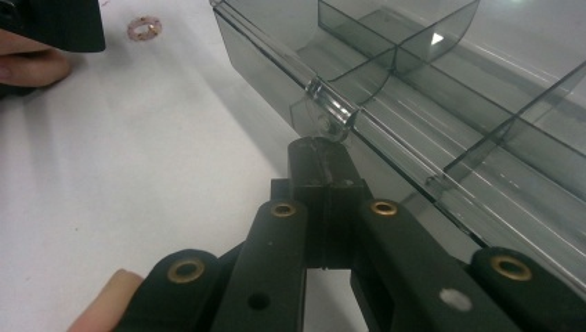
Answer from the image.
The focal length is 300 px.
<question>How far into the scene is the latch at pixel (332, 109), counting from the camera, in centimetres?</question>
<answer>roughly 8.5 cm</answer>
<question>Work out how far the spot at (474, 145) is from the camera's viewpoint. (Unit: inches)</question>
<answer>roughly 4.1 in</answer>
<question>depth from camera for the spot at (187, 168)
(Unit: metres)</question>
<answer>roughly 0.145 m</answer>
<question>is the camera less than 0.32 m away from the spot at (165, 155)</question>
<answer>yep</answer>
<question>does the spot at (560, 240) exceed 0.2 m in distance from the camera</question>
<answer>nope</answer>
